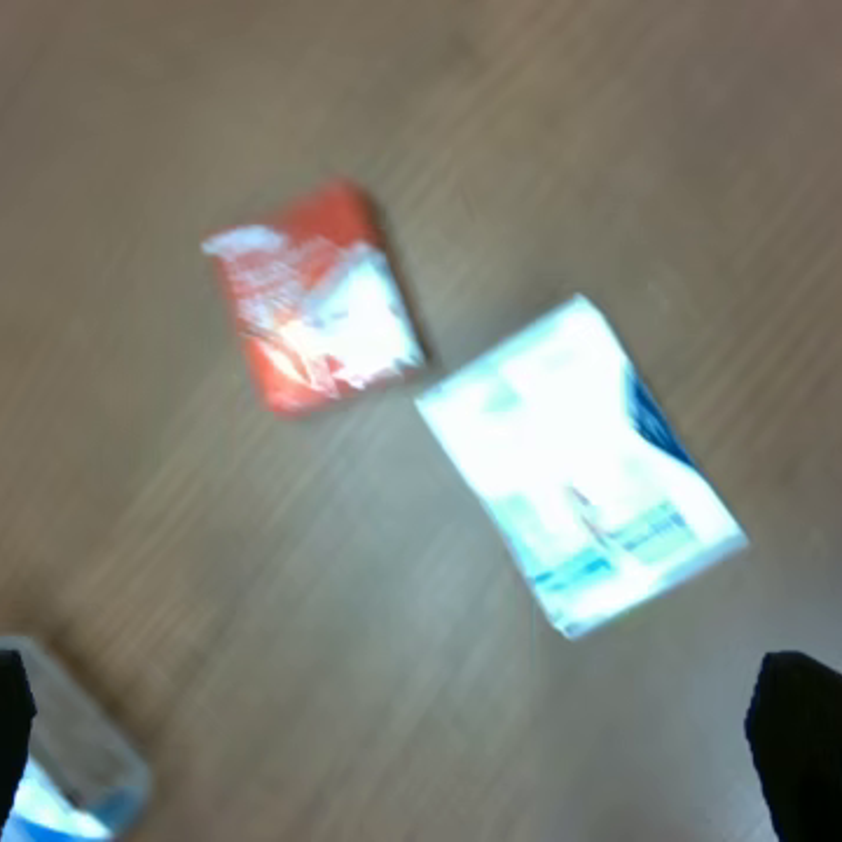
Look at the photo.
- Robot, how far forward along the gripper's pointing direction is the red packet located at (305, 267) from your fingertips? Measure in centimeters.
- 25.8 cm.
